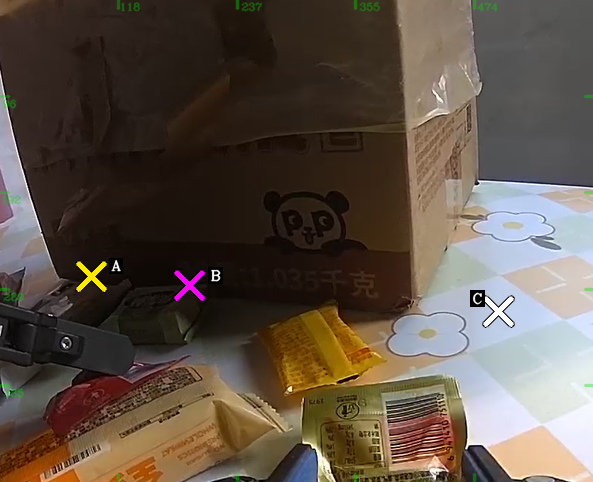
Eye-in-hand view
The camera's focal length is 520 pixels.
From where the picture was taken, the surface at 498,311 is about 10 inches away.
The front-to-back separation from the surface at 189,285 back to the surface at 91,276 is 2 inches.
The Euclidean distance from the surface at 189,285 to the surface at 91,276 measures 4 inches.
